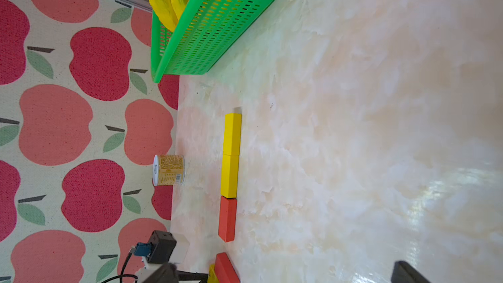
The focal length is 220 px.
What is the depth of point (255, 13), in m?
0.302
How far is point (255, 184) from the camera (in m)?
0.305
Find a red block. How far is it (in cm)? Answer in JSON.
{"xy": [225, 272], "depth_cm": 33.4}
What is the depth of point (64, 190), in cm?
59.5
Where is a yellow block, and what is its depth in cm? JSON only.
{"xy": [232, 119], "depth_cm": 34.3}
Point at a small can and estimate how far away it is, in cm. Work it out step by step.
Pixel: (167, 164)
Opposite edges: (168, 155), (168, 185)
Size in pixels = 185 - 155 = 30 px
True size ≈ 7.3 cm
Distance = focal length · true size / size in pixels = 220 · 7.3 / 30 = 53.5 cm
